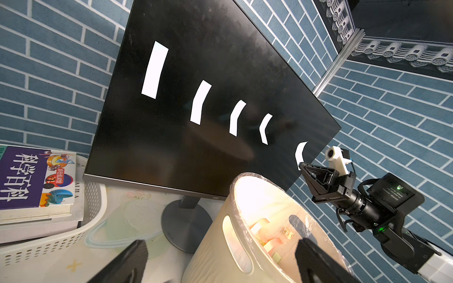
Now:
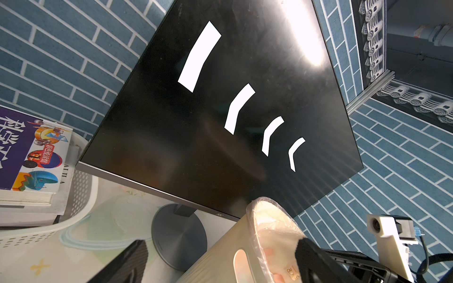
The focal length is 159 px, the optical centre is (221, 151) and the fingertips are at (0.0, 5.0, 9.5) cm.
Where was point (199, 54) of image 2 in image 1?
[154, 68]
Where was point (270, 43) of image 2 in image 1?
[211, 44]
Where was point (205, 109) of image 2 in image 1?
[173, 110]
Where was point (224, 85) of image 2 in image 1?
[183, 86]
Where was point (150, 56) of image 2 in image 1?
[117, 79]
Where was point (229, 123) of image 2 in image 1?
[194, 116]
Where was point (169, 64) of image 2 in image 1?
[134, 81]
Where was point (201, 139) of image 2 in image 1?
[188, 136]
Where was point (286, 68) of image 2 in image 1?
[232, 59]
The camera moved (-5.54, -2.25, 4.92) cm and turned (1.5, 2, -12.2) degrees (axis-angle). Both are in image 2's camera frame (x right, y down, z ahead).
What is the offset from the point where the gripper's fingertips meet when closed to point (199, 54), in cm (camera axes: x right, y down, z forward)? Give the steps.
Same point in image 1: (154, 68)
Lens distortion: small
Corrected for the turn = (154, 68) rotated by (-1.5, -2, 12.2) degrees = (167, 59)
Parallax in x = 167 - 199 = -32 px
Pixels from centre = 167 - 221 = -54 px
Depth = (focal length * move right - pixels from centre * move ahead) / parallax = (159 * (-5.54) - (-54) * 4.92) / (-32) = (-880.86 - (-265.68)) / (-32) = -615.18 / (-32) = 19.2 cm
Right of the camera: about -2.7 cm
Down from the camera: about -11.0 cm
From the fingertips = (right, down, depth) - fingertips = (-2.7, -11.0, 19.2) - (0.0, 5.0, 9.5) = (-2.7, -16.0, 9.7) cm
Between the fingers? no
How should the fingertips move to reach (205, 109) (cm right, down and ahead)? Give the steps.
Same point in image 1: (173, 110)
Lens distortion: small
Corrected for the turn = (173, 110) rotated by (-1.5, -2, 12.2) degrees = (177, 104)
Parallax in x = 177 - 205 = -28 px
Pixels from centre = 177 - 221 = -44 px
Depth = (focal length * move right - pixels from centre * move ahead) / parallax = (159 * (-5.54) - (-44) * 4.92) / (-28) = (-880.86 - (-216.48)) / (-28) = -664.38 / (-28) = 23.7 cm
Right of the camera: about -2.4 cm
Down from the camera: about -5.9 cm
From the fingertips = (right, down, depth) - fingertips = (-2.4, -5.9, 23.7) - (0.0, 5.0, 9.5) = (-2.4, -10.9, 14.2) cm
Between the fingers? no
